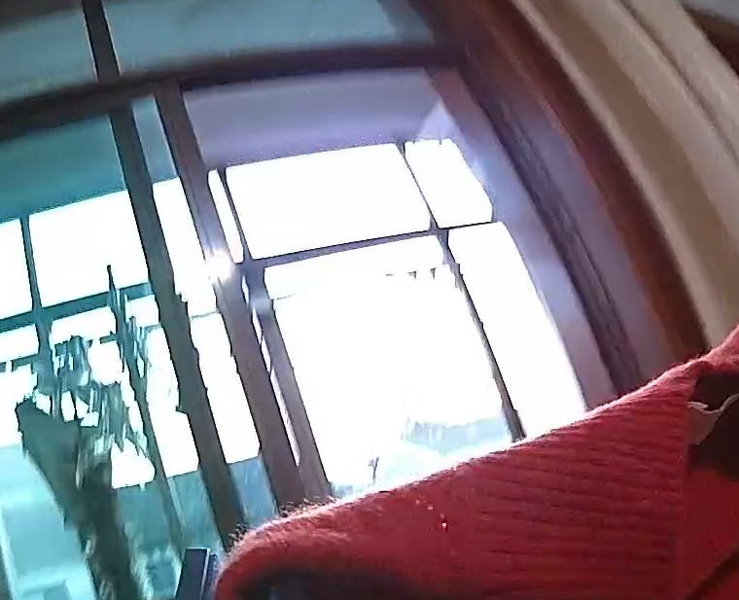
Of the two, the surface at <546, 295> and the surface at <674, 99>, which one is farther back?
surface at <546, 295>

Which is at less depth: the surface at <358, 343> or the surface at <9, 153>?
surface at <9, 153>

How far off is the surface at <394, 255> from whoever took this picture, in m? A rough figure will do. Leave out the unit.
2.7

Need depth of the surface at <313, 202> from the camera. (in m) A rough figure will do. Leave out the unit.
2.7

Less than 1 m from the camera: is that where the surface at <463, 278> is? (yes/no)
no

